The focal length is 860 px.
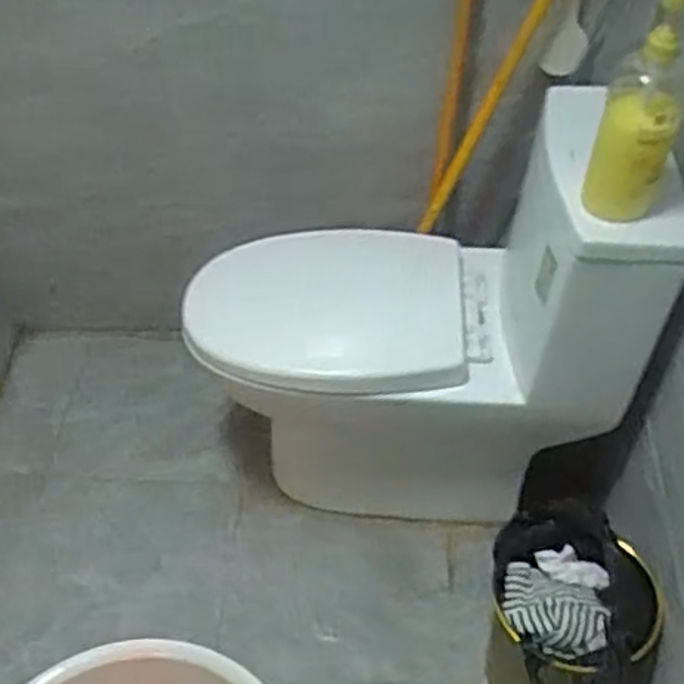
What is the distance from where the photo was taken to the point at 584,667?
110.0cm

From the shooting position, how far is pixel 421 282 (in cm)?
145.7

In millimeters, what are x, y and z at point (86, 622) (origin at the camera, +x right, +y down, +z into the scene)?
(-422, 462, 1364)

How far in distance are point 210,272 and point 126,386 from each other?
345 mm

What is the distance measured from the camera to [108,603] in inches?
55.53

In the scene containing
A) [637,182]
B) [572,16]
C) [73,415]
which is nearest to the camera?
[637,182]

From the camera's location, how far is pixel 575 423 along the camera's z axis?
132.6cm

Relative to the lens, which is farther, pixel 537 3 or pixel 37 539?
pixel 37 539

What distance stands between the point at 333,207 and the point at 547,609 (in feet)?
2.731

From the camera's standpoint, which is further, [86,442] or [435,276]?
[86,442]

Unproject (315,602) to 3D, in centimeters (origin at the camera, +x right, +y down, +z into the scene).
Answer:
(-4.4, 43.2, 138.6)

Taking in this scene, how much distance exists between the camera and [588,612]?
45.43 inches

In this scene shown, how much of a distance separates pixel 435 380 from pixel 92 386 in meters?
0.747

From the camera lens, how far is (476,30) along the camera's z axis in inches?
54.74

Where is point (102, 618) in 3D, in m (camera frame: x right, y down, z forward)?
(-0.397, 0.456, 1.371)

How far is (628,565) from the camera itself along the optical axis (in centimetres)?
114.4

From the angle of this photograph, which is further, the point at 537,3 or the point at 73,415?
the point at 73,415

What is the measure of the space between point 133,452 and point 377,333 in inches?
20.71

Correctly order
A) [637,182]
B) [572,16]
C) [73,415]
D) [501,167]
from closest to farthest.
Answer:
1. [637,182]
2. [572,16]
3. [501,167]
4. [73,415]

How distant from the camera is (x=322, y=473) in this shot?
1506mm

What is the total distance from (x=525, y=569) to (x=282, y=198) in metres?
0.808

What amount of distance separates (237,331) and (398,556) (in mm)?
490

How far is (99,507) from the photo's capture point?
156.6cm
